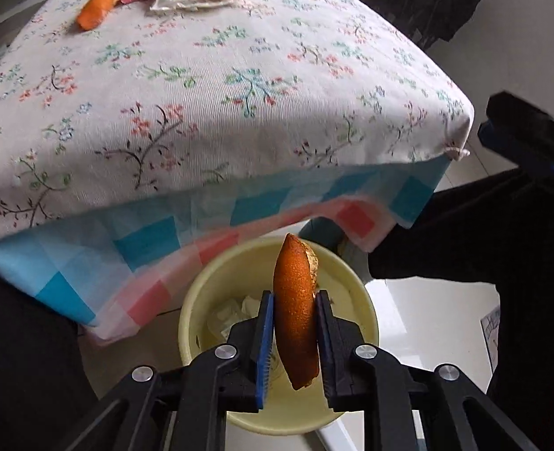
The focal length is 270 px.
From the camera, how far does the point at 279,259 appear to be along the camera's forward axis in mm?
131

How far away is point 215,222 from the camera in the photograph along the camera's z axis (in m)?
0.263

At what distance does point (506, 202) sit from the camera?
0.745ft

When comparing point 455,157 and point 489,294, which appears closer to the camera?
point 455,157

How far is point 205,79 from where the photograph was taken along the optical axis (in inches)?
5.73

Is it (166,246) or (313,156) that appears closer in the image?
(313,156)

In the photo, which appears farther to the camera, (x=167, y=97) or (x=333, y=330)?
(x=167, y=97)

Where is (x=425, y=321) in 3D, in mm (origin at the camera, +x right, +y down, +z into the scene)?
(392, 256, 621)

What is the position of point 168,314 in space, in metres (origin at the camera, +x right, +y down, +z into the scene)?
(-0.209, 0.168, 0.476)

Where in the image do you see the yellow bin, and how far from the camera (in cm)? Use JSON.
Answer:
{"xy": [191, 297], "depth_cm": 25.7}

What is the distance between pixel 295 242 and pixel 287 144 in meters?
0.072

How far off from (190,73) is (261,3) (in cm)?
18.6

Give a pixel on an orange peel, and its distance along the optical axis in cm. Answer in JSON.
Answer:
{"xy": [294, 310], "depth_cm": 10.9}

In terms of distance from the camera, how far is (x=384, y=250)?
0.414m

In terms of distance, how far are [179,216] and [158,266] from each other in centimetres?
8.6

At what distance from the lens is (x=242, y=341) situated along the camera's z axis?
8.8cm

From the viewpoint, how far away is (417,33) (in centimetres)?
88.1

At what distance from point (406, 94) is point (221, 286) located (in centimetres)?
31.1

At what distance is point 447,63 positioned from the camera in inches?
39.09
